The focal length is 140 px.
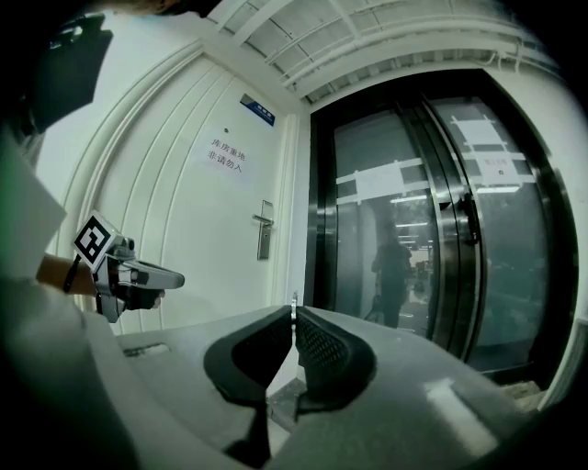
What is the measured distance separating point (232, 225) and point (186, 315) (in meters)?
0.43

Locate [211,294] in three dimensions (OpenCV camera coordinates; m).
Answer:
(-0.355, 0.251, 0.508)

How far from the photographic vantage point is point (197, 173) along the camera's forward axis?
19.07 inches

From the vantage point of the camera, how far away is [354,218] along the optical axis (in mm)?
904

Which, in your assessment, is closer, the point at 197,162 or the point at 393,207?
the point at 197,162

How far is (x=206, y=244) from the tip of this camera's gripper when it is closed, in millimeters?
546

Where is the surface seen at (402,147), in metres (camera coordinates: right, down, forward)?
(0.739, -0.606, 0.720)

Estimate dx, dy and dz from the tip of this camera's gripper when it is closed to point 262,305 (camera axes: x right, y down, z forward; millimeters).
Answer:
(-175, 330, 589)

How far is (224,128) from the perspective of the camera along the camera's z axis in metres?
0.56

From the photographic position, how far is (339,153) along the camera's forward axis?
105.4 cm

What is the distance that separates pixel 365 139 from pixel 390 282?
42.03 inches

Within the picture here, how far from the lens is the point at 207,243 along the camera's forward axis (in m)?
0.52

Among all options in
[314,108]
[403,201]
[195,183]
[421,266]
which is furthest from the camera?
[314,108]

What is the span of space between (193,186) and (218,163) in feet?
0.54

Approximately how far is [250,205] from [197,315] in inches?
22.12

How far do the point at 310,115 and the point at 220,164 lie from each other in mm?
1201

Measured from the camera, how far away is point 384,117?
81.5cm

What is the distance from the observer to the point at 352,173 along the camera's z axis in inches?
37.55

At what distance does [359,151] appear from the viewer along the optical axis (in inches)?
36.82

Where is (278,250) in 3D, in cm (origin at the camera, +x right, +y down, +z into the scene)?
(-9.5, 8.6, 76.9)

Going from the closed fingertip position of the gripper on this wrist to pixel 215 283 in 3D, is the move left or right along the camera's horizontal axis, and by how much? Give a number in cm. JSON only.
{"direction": "left", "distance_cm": 33.7}

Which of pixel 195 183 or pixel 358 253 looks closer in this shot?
pixel 195 183

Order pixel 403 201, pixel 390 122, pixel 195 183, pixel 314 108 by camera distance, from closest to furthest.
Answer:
pixel 195 183
pixel 403 201
pixel 390 122
pixel 314 108

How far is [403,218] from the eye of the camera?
695mm

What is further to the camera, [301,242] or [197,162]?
[301,242]

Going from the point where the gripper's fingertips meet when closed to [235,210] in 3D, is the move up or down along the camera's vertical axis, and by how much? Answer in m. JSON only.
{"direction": "up", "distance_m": 0.168}

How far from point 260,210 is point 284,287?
45.6cm
